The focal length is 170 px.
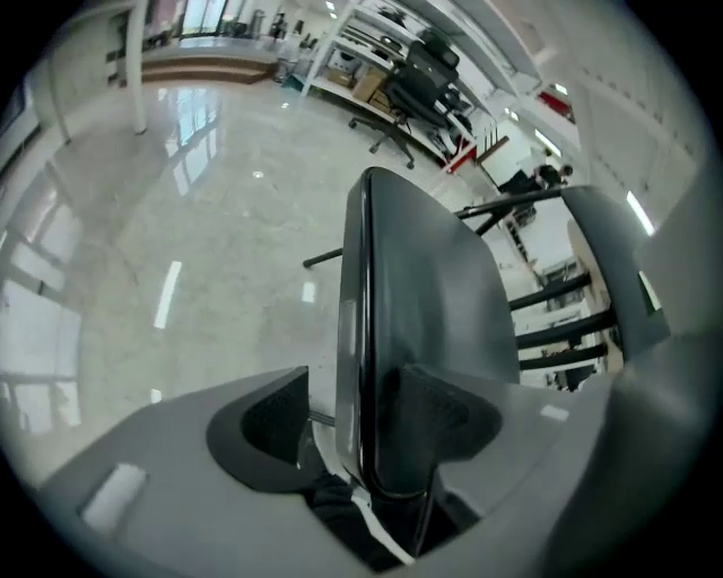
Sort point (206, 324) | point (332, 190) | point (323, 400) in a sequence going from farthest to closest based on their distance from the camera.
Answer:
1. point (332, 190)
2. point (323, 400)
3. point (206, 324)

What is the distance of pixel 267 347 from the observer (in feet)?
1.355

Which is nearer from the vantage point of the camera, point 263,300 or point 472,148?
point 263,300

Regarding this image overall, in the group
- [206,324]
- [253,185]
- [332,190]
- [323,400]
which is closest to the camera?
[206,324]

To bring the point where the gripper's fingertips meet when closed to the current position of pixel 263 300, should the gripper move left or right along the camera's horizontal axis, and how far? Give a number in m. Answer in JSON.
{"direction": "left", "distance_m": 0.272}

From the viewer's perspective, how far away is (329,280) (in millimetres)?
572

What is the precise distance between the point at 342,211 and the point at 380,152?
912 millimetres

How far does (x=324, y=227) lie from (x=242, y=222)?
30.0 centimetres

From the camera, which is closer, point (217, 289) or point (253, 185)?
point (217, 289)

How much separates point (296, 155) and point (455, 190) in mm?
2066

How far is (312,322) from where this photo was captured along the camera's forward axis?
0.497 metres

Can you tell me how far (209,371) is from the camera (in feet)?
1.047

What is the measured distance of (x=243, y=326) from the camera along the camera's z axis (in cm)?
40.1

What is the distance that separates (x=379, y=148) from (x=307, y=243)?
4.041ft

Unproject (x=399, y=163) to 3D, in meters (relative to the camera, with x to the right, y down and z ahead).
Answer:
(0.370, -1.069, 1.271)

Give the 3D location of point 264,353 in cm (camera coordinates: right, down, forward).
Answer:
(-24.3, 18.1, 40.4)

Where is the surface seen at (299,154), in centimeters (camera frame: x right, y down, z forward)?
(-29.7, -69.3, 74.0)

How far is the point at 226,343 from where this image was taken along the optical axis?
36.5 cm

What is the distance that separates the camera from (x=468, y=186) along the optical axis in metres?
2.468

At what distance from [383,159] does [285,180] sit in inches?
35.38

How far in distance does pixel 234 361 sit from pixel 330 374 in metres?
0.265

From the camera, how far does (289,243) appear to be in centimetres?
55.1

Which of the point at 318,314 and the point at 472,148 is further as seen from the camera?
the point at 472,148

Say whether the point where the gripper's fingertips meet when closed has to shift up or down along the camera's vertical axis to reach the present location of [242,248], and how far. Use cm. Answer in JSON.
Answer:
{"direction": "up", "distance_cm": 16.9}

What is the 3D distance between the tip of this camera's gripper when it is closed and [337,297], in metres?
0.461

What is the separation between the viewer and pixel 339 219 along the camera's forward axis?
2.284ft

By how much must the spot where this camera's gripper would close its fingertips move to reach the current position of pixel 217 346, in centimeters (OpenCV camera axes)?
(-36.2, 10.0, 24.1)
